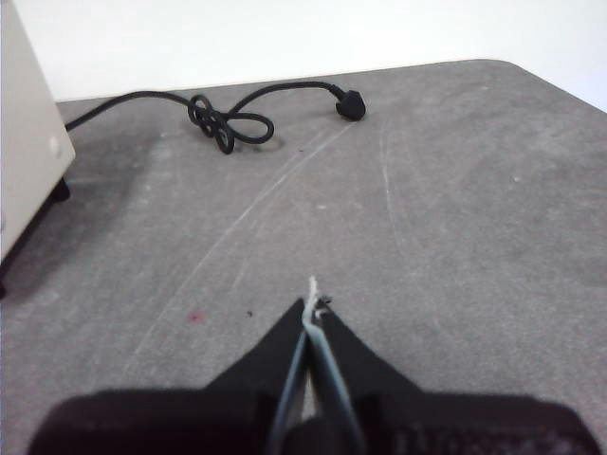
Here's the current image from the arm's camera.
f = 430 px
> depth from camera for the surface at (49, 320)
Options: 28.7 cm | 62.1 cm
28.7 cm
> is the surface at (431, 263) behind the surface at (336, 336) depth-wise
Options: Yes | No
Yes
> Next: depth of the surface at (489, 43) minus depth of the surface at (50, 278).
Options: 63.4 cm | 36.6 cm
36.6 cm
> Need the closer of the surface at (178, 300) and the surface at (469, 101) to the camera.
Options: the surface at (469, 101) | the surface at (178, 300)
the surface at (178, 300)
